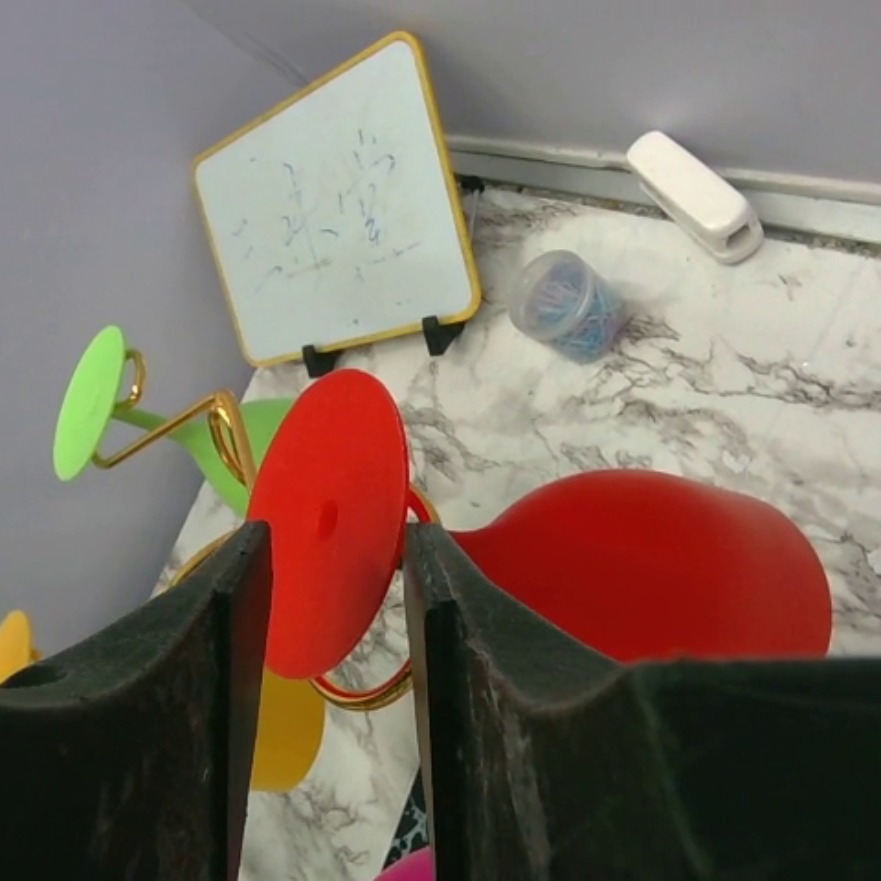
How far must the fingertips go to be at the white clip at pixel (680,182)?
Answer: The distance separating the white clip at pixel (680,182) from the fingertips is 388mm.
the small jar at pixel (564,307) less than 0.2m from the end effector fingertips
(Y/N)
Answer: N
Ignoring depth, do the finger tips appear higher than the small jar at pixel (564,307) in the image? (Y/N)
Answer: N.
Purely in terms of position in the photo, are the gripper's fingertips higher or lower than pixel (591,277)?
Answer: The gripper's fingertips are lower in the photo.
